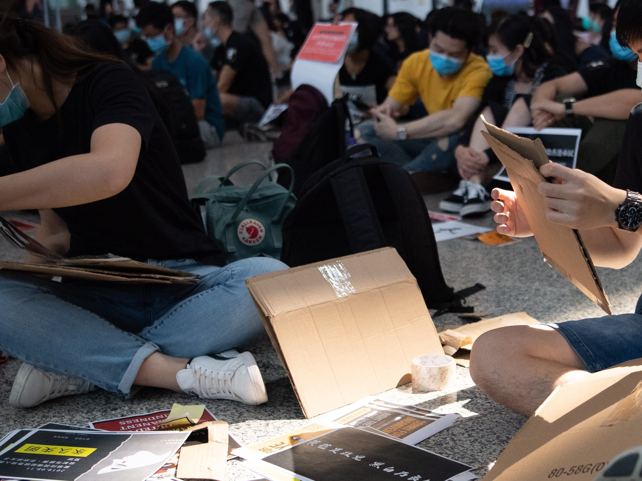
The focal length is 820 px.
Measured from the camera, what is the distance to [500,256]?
3.11 metres

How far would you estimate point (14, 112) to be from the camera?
78.3 inches

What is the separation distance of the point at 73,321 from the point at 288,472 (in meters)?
0.70

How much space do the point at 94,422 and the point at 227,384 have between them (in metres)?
0.30

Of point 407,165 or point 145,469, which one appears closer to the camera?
point 145,469

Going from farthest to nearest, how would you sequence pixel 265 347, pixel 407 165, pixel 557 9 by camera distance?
pixel 557 9 → pixel 407 165 → pixel 265 347

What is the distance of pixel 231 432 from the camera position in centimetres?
177

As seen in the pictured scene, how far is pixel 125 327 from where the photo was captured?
2097mm

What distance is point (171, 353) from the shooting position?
201 centimetres

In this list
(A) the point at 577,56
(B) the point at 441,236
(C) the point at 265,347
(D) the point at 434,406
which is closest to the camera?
(D) the point at 434,406

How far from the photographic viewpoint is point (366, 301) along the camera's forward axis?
1.98 meters

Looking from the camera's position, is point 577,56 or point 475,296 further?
point 577,56

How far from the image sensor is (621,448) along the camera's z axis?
1160 millimetres

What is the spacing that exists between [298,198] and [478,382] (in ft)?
3.12

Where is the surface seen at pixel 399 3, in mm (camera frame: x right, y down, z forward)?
(1531, -4622, 15794)

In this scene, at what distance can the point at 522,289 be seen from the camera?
269cm

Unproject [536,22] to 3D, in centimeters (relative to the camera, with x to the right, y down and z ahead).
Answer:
(109, -110, 404)

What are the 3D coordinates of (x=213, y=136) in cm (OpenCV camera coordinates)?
(-80, -79, 625)

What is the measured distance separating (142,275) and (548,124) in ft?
7.96

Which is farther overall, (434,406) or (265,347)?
(265,347)

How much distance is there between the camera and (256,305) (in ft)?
6.11

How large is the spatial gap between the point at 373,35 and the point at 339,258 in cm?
322

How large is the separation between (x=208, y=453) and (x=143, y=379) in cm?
42
